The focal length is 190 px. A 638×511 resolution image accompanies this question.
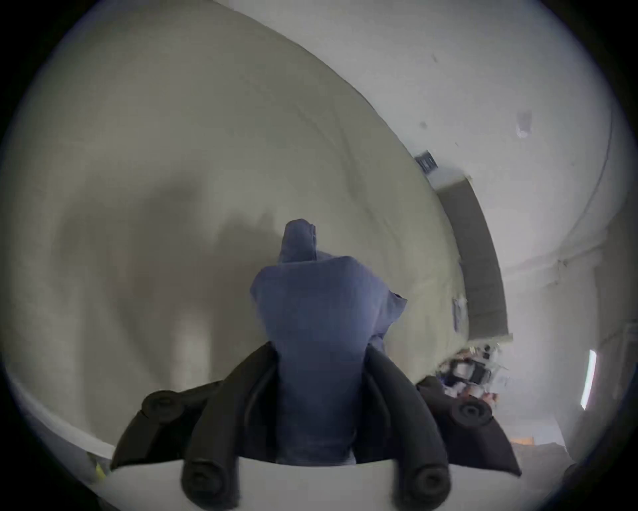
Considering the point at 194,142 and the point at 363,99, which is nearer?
the point at 194,142

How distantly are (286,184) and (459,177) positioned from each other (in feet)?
4.968

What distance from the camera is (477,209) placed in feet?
3.491

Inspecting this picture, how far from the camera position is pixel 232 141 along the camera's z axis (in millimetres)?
177

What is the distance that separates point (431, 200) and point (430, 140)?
0.435m

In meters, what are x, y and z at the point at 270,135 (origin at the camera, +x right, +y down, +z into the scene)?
(-0.066, -0.163, 0.217)

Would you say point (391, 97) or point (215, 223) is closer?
point (215, 223)

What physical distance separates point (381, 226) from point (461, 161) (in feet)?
4.081

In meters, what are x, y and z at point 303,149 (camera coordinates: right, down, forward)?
(-0.024, -0.159, 0.251)

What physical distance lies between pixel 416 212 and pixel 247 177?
1.730 feet

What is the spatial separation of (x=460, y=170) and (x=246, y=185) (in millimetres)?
1525

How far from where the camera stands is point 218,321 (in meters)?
0.134

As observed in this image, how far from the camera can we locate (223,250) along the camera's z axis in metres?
0.151

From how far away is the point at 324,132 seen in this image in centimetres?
30.1

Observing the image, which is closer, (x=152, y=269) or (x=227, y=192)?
(x=152, y=269)

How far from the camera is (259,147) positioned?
0.655 feet

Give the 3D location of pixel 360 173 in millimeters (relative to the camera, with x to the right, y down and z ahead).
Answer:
(81, -164, 344)

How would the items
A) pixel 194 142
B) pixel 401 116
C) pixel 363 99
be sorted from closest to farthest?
1. pixel 194 142
2. pixel 363 99
3. pixel 401 116

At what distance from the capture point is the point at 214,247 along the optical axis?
14.6 cm

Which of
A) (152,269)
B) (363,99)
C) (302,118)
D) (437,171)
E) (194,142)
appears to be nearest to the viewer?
(152,269)

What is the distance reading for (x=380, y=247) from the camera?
1.047ft

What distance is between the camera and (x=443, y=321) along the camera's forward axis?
0.512 meters

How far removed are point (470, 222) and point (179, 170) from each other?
158.3 centimetres
